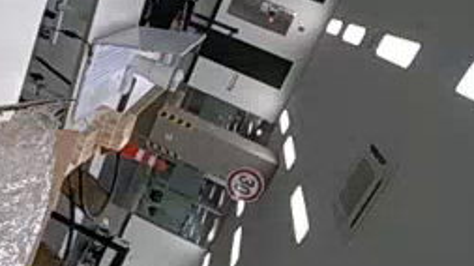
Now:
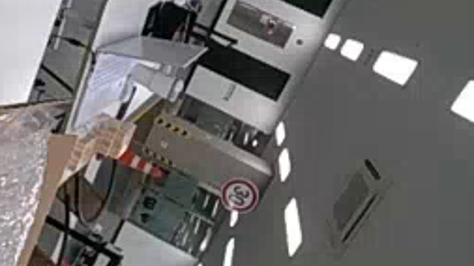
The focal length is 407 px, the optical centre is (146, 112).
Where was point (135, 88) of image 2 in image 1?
[135, 80]
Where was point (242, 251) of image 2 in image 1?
[250, 240]
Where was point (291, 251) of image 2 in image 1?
[298, 238]
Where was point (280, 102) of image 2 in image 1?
[283, 90]
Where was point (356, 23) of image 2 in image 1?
[358, 7]
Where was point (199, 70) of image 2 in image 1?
[200, 61]
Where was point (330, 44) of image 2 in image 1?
[332, 29]
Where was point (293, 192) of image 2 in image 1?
[299, 180]
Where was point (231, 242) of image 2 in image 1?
[238, 232]
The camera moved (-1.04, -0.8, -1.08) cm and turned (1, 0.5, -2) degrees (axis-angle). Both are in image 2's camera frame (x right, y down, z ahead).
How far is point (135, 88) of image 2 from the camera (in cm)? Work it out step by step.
In image 1: (135, 80)
Lens distortion: small
Corrected for the turn = (135, 80) rotated by (-1, -0.5, 2) degrees = (132, 87)
Disparity in x = 132 - 135 = -3 px, too small to triangulate
Depth by eye ≈ 169.4 cm
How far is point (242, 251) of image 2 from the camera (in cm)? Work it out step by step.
In image 1: (250, 240)
Lens distortion: small
Corrected for the turn = (250, 240) rotated by (-1, -0.5, 2) degrees = (242, 251)
Disparity in x = 242 - 242 = 0 px, too small to triangulate
Depth by eye ≈ 757.2 cm
